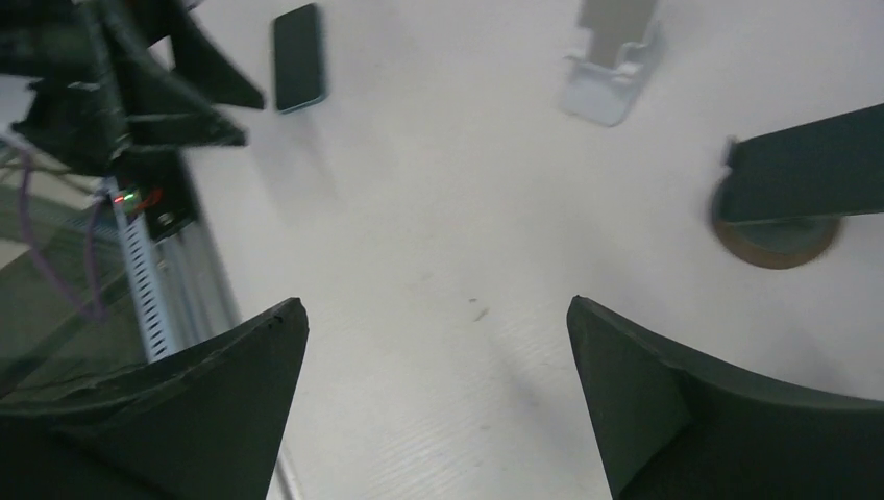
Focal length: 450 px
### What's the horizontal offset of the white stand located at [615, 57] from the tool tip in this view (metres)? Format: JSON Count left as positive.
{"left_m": -0.151}

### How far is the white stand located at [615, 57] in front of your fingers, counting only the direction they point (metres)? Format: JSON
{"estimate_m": 0.296}

